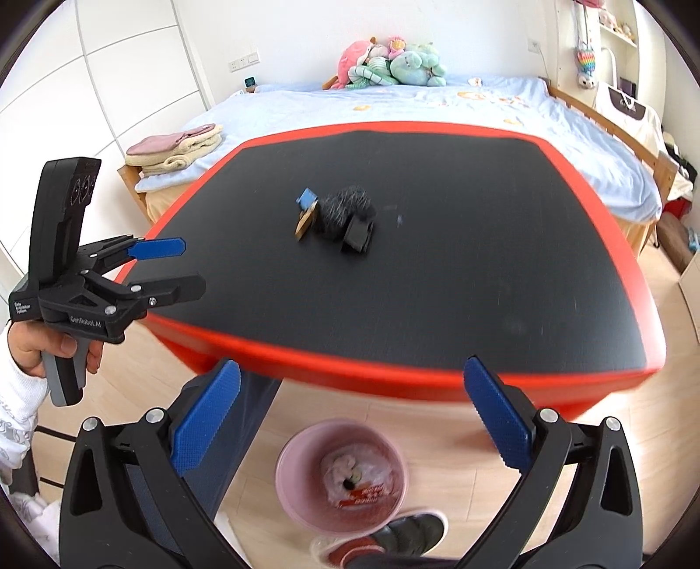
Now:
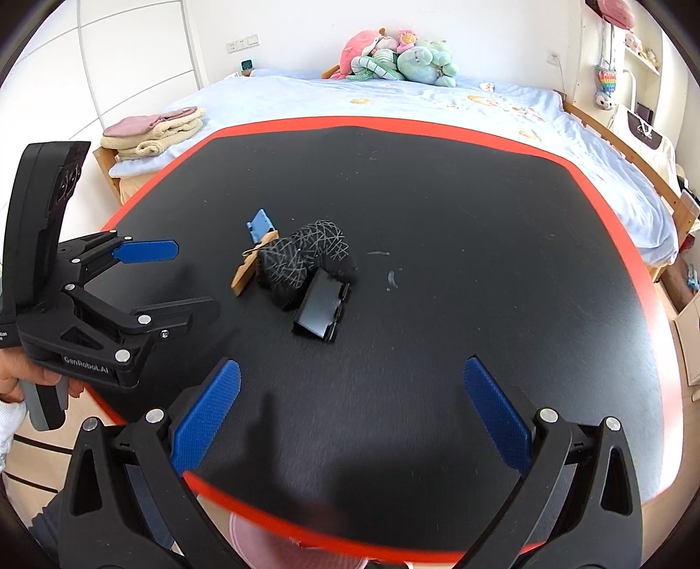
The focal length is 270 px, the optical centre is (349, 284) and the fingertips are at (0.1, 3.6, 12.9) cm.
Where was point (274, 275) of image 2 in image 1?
[327, 218]
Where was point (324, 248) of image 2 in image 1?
[356, 201]
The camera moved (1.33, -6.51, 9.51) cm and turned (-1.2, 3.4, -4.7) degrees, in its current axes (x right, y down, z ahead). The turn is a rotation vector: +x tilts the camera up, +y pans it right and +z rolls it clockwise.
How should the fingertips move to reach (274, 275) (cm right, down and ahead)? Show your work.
Match in image 1: (327, 218)
Lens distortion: small
With the camera's turn undone = (327, 218) rotated by (1.2, -3.4, 4.7) degrees = (316, 209)
Shift in y = 209 - 275 = -66 px
Pixels from centre = 209 - 284 = -75 px
Depth = (focal length · move down - pixels from centre · move ahead) / shift = (270 · (-6.51) - (-75) · 9.51) / (-66) = (-1757.7 - (-713.25)) / (-66) = -1044.45 / (-66) = 15.8 cm
Right of the camera ≈ -4.6 cm
Down from the camera ≈ -0.5 cm
Offset = (right, down, depth) - fingertips = (-4.6, -0.5, 15.8) - (0.1, 3.6, 12.9) = (-4.7, -4.1, 2.9) cm
Would the fingertips close on that exact spot? no
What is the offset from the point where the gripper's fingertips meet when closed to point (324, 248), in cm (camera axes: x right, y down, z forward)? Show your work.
Match in image 1: (356, 201)
Lens distortion: too large to triangulate
Depth by eye ≈ 15.9 cm
Right of the camera = (x - centre x) · depth / focal length = (324 - 349) · 15.9 / 270 = -1.5 cm
Down from the camera = (y - centre y) · depth / focal length = (248 - 284) · 15.9 / 270 = -2.1 cm
Offset = (right, down, depth) - fingertips = (-1.5, -2.1, 15.9) - (0.1, 3.6, 12.9) = (-1.6, -5.7, 3.0) cm
Would the fingertips close on that exact spot? no
